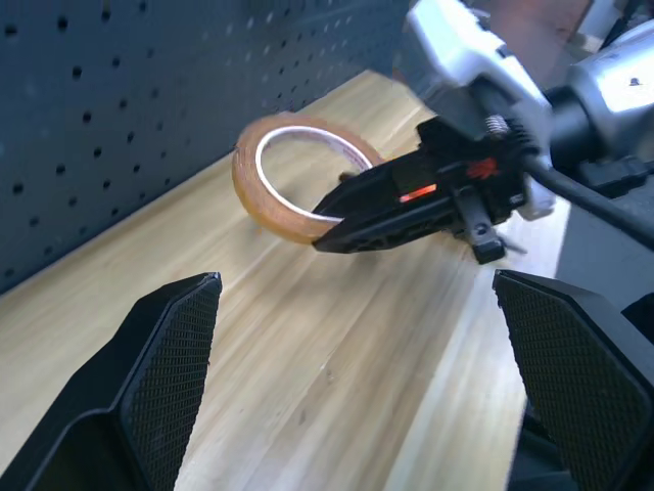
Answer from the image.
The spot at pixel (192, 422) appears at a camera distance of 0.083 metres.
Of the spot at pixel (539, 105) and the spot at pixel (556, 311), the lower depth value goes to the spot at pixel (556, 311).
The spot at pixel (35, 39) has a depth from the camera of 0.181 metres.
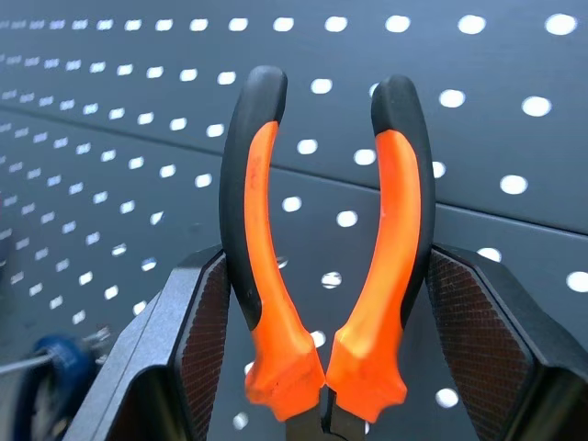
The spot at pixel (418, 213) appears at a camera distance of 0.088 metres.
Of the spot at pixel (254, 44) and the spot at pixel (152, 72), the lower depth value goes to the spot at pixel (254, 44).
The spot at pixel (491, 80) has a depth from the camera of 0.117 metres.
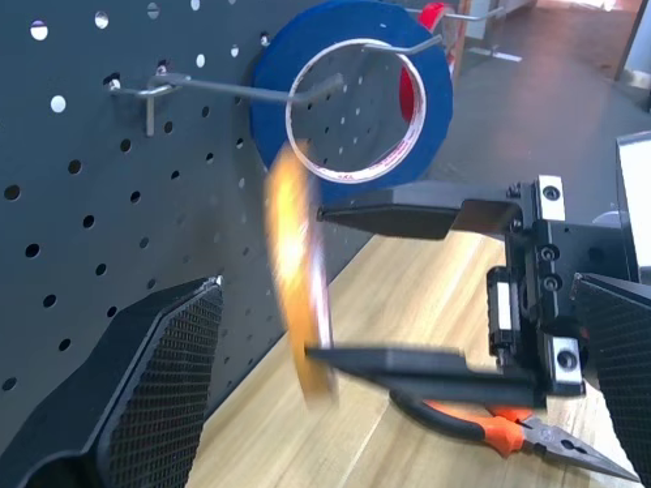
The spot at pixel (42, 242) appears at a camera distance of 0.186 metres.
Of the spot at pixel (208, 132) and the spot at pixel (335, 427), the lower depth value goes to the spot at pixel (208, 132).
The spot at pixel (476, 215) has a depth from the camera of 0.190 metres.
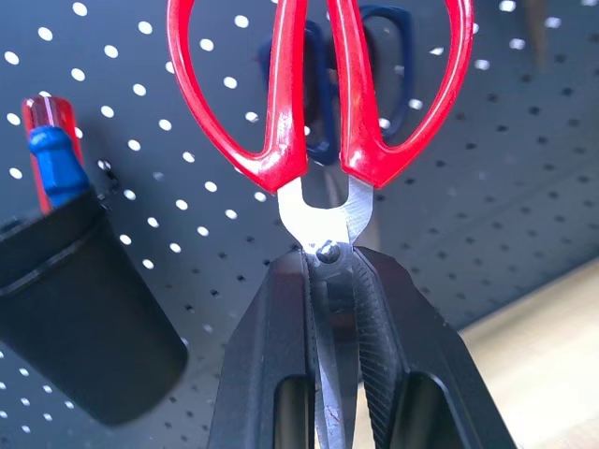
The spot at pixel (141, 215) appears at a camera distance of 0.239 metres.
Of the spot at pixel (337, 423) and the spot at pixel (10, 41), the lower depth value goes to the spot at pixel (337, 423).
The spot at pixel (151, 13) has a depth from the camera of 0.195 metres.
